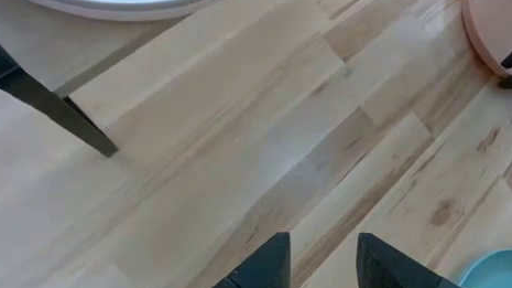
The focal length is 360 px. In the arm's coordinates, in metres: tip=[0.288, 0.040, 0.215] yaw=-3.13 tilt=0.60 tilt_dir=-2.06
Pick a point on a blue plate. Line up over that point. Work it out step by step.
Blue plate: at (510, 278)
Going straight down, the gripper lands at: (230, 250)
Error right in the image ≈ 0.328 m
Error up in the image ≈ -0.035 m
Image right, in the arm's axes = (cos(yaw), sin(yaw)) = (cos(-3.13), sin(-3.13)) = (-1.000, -0.012)
Image up, in the arm's axes = (-sin(yaw), cos(yaw)) = (0.012, -1.000)
Move = error right × image right + error up × image up = 0.328 × (-1.000, -0.012) + (-0.035) × (0.012, -1.000) = (-0.328, 0.031) m
New position = tip + move = (0.288, 0.040) + (-0.328, 0.031) = (-0.040, 0.071) m
Length of the move = √((-0.328)² + 0.031²) = 0.329 m
Lined up before moving (within 0.02 m)? 0.329 ≥ 0.02, so no
